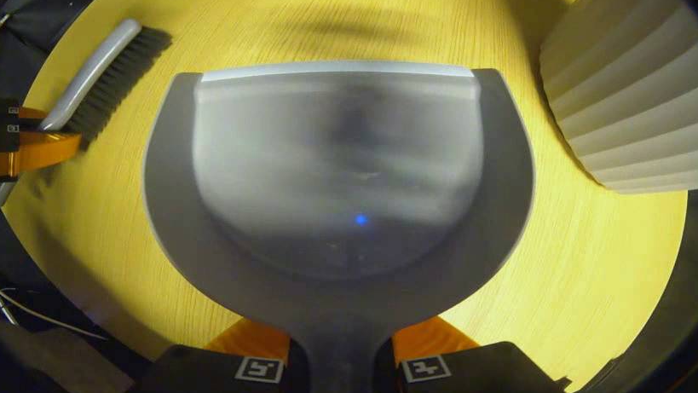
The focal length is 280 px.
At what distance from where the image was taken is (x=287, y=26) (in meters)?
0.178

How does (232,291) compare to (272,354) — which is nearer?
(272,354)

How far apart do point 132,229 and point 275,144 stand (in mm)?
156

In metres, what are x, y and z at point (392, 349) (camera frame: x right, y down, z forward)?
(0.017, 0.065, 0.087)

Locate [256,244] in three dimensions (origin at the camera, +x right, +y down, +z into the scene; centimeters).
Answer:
(-5.3, 3.2, 14.9)

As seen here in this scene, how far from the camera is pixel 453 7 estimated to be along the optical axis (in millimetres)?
181

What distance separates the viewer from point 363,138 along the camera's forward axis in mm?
155

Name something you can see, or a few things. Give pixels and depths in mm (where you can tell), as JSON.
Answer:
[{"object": "grey dustpan", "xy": [337, 174], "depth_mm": 156}, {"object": "cable", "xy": [2, 293]}, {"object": "garbage bin", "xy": [648, 106]}, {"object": "broom", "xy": [108, 76]}]

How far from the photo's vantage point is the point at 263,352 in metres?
0.082

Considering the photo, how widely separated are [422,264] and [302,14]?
23.2cm

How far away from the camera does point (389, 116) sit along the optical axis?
0.502 ft

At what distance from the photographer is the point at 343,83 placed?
0.481ft

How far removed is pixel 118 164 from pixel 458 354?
271mm

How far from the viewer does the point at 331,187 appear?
155mm

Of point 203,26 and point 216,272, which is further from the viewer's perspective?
point 203,26

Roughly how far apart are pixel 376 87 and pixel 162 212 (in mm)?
143

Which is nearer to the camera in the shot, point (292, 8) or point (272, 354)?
point (272, 354)

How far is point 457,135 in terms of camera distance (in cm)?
15.6
